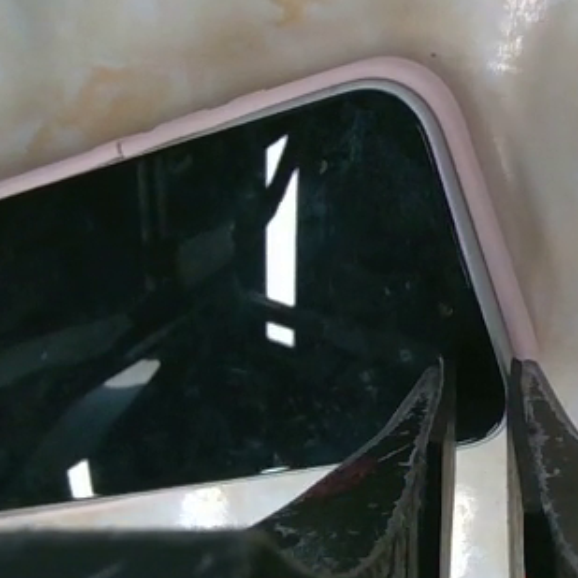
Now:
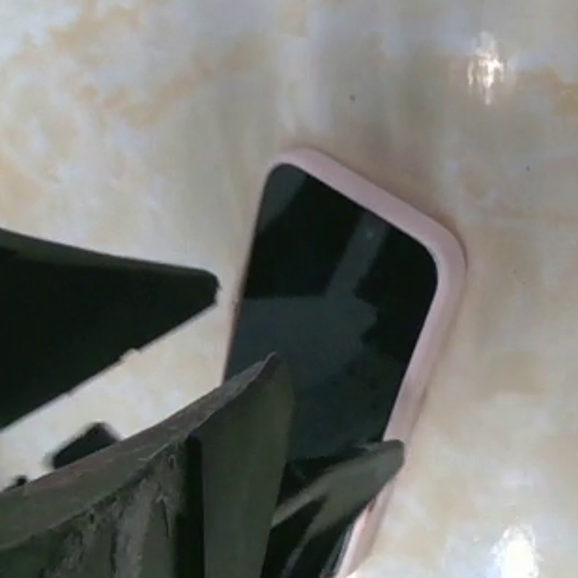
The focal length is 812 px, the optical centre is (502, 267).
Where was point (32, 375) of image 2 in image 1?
out of view
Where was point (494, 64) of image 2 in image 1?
out of view
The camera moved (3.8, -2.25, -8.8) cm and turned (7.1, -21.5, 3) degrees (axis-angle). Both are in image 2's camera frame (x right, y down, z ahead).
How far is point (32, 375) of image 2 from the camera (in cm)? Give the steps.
In image 1: out of view, so can't triangulate
Estimated depth ≈ 23.2 cm
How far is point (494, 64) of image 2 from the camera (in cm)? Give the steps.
In image 1: out of view, so can't triangulate
Estimated depth ≈ 22.0 cm
